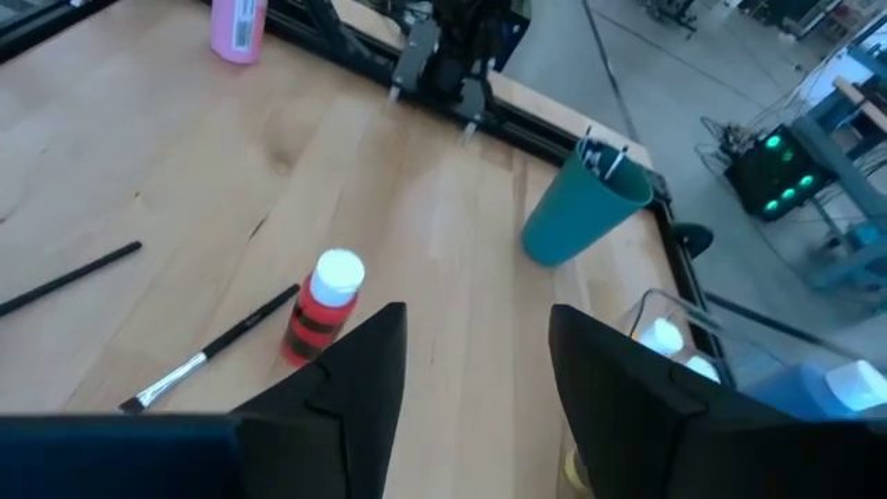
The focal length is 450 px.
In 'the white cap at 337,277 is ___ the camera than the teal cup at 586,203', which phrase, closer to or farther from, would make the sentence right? closer to
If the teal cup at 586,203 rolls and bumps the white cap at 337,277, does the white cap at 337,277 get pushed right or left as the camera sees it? left
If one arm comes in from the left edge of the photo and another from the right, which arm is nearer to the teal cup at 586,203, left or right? right
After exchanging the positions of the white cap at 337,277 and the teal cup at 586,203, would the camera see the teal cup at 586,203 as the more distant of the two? no
